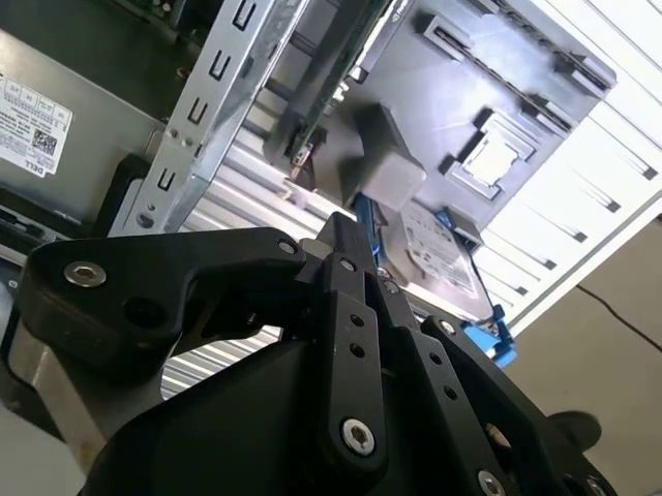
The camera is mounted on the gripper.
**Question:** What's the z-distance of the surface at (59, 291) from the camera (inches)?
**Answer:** 2.5 inches

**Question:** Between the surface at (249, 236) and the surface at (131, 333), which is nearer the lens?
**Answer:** the surface at (131, 333)

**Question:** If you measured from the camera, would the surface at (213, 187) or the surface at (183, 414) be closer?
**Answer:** the surface at (183, 414)

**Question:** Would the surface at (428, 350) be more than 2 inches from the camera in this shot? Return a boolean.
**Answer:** true

